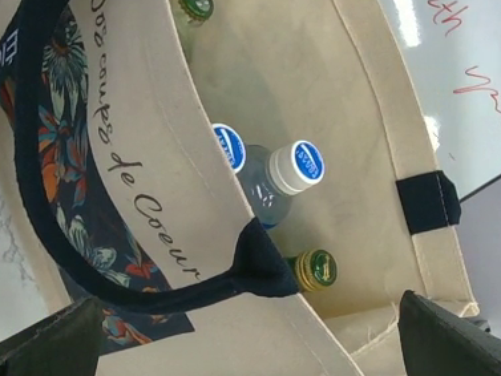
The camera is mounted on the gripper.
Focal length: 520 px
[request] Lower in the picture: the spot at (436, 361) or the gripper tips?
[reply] The spot at (436, 361).
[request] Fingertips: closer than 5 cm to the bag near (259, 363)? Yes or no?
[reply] No.
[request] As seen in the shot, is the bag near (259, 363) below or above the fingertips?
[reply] Below.
